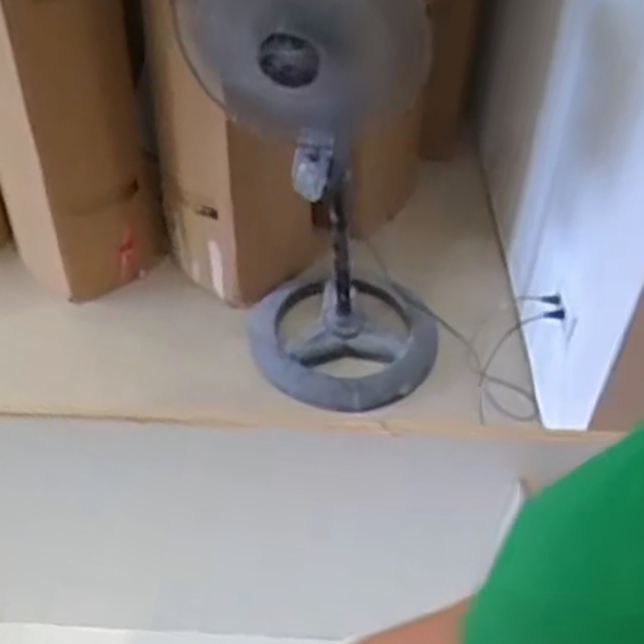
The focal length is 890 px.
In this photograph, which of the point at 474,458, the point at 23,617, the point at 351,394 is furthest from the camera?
the point at 351,394

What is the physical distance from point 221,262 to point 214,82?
2.339 feet

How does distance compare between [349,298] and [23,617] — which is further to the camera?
[349,298]

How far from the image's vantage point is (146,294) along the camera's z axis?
2157mm

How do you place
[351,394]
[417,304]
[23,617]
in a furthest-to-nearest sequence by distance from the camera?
[417,304]
[351,394]
[23,617]

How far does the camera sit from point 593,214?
5.304 feet

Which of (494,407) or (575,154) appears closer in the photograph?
(575,154)

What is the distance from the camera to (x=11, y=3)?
5.125 feet

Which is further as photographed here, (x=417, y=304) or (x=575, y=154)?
(x=417, y=304)

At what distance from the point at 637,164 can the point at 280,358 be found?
82.7cm

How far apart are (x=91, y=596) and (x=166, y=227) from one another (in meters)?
0.884

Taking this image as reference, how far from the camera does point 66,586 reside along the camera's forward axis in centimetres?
144.0

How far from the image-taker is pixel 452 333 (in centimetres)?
214.6

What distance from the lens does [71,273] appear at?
202.6 centimetres

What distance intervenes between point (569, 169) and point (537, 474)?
0.658 meters

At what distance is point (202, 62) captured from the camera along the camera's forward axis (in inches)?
55.75

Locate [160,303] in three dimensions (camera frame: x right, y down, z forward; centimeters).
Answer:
(-39.8, -4.7, 217.8)

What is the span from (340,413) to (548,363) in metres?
0.427

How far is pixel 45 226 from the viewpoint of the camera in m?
2.005

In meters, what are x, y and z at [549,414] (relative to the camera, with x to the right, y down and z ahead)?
(0.452, 0.182, 1.794)

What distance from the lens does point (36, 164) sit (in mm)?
1841

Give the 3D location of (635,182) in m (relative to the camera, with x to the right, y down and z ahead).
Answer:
(0.549, -0.244, 1.569)

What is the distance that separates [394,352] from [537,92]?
1.026 m
